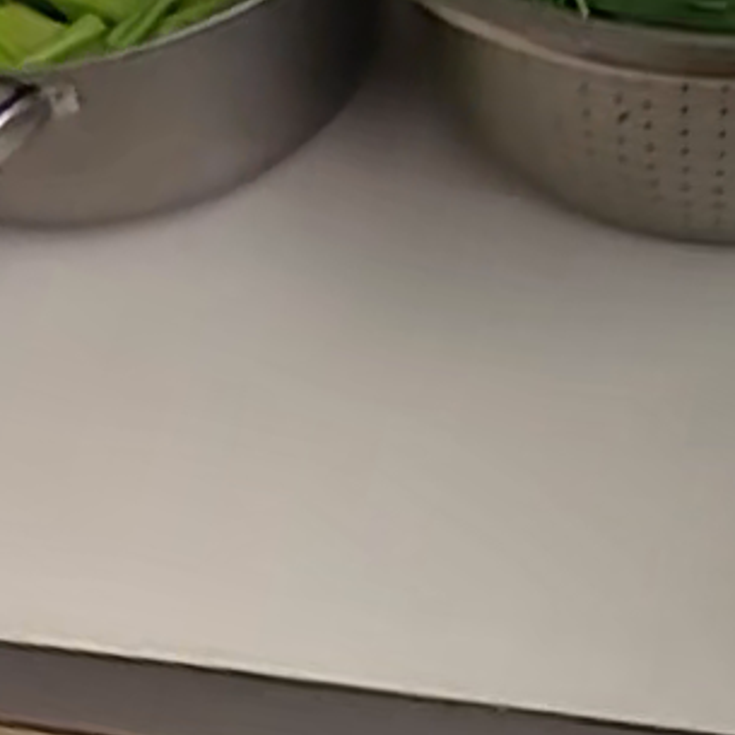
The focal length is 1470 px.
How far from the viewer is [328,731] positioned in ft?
1.289

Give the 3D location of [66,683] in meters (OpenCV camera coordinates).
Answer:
(-0.084, 0.088, 0.418)

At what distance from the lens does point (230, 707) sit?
0.403m

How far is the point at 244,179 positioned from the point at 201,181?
0.61 inches

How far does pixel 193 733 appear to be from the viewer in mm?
400

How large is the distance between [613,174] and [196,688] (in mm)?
201

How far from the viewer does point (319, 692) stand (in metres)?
0.400

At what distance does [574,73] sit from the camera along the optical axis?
40.7 centimetres

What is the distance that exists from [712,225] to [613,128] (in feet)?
0.204

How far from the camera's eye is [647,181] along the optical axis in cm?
45.9

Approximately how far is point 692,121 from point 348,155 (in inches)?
5.55

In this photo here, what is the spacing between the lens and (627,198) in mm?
472

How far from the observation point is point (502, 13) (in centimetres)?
42.1

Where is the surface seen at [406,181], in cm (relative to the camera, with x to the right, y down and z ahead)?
(1.4, -6.5, 51.9)

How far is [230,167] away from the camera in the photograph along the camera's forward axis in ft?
1.757

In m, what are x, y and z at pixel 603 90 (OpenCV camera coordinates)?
(0.067, -0.079, 0.413)
